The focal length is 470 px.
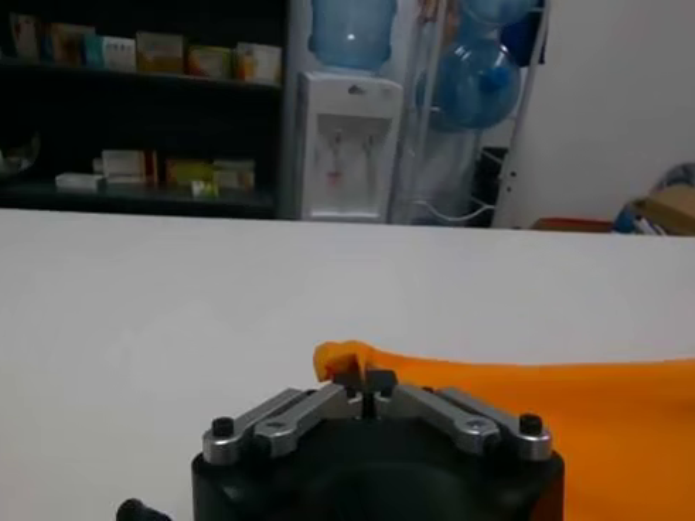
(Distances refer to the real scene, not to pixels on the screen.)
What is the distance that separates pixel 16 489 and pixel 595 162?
7.635 ft

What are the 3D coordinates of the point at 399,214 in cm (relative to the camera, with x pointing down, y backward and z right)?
(-19.3, -196.9, 22.0)

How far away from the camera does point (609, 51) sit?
1.880m

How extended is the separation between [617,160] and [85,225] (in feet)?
7.399

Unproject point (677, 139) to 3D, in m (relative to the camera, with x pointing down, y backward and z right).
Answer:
(-0.546, -2.110, 1.491)

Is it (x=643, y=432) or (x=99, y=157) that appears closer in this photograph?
(x=643, y=432)

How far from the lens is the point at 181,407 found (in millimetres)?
245

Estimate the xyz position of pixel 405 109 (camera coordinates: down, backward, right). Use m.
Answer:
(-0.550, -1.709, 0.212)

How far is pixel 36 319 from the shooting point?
300mm

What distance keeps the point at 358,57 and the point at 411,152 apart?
0.538m

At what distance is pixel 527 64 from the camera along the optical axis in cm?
151.5

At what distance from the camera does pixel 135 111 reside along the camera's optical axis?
1643mm

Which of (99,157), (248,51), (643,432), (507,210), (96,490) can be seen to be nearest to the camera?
(96,490)

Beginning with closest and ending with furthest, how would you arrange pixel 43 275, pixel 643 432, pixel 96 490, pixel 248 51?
pixel 96 490
pixel 643 432
pixel 43 275
pixel 248 51

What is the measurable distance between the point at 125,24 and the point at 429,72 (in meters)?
1.036

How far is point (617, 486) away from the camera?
0.250 meters

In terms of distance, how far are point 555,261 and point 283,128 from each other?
51.10 inches

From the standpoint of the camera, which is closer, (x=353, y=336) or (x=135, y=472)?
(x=135, y=472)

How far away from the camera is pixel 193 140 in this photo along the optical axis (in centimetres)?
171.9

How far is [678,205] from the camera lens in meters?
1.969

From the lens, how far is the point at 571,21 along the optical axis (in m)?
1.801

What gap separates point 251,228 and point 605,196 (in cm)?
214.7
